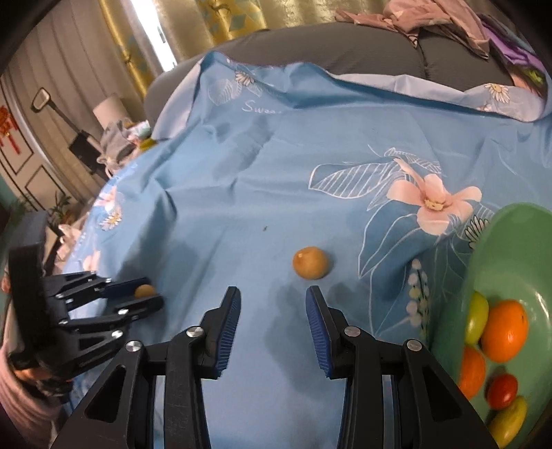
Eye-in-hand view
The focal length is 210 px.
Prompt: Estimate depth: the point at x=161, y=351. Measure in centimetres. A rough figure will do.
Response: About 7 cm.

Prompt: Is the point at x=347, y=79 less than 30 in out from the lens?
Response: yes

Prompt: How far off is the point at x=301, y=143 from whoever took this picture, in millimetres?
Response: It's 278 mm away.

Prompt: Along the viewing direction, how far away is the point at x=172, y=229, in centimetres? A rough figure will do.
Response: Maybe 25 cm.

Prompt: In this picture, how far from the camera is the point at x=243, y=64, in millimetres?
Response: Around 310 mm.

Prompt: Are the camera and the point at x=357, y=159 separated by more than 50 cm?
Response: no

